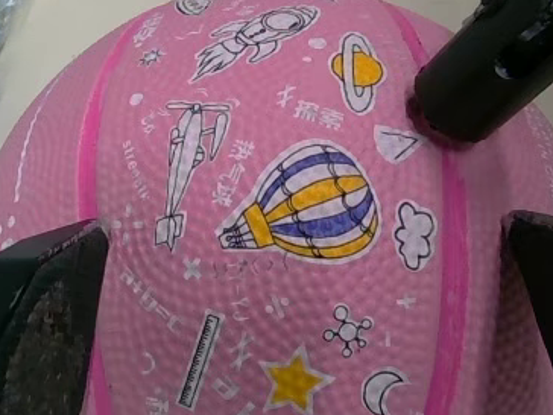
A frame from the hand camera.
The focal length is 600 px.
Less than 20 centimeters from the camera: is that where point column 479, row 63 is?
Yes.
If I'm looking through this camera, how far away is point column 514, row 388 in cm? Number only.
9.8
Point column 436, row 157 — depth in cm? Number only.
10.1
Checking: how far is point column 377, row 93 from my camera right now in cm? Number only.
10.4
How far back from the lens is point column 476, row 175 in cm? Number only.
10.3
